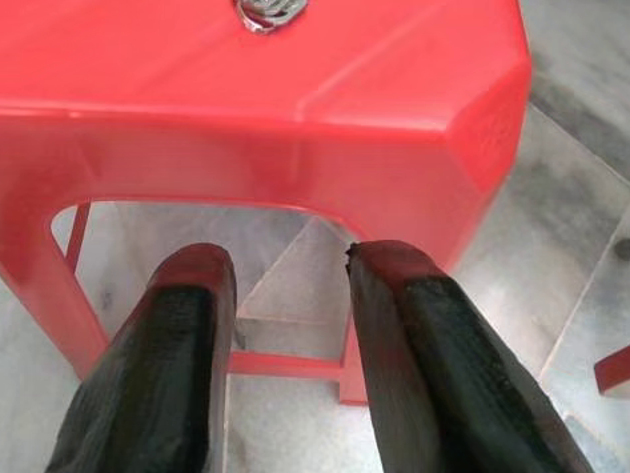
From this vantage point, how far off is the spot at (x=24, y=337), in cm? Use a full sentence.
From where the picture was taken, the spot at (x=24, y=337) is about 58.6 cm away.

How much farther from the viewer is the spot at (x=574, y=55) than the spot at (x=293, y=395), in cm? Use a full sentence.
The depth of the spot at (x=574, y=55) exceeds that of the spot at (x=293, y=395) by 26.6 cm.

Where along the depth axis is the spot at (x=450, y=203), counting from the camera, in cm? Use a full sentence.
Measured from the camera, the spot at (x=450, y=203) is 22.5 cm away.

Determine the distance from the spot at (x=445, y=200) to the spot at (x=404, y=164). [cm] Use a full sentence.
The direct distance between the spot at (x=445, y=200) and the spot at (x=404, y=164) works out to 3.2 cm.

